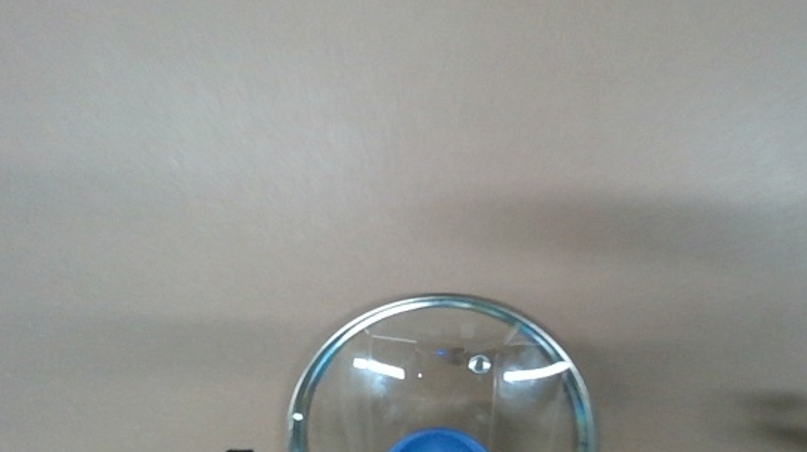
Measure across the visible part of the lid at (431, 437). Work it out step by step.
Real size ≈ 17.4 cm
Edge pixels: (289, 437), (593, 437)
Size in the image = 593 - 289 = 304 px
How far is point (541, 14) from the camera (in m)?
0.299
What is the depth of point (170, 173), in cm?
30.8
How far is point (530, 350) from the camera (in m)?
0.324
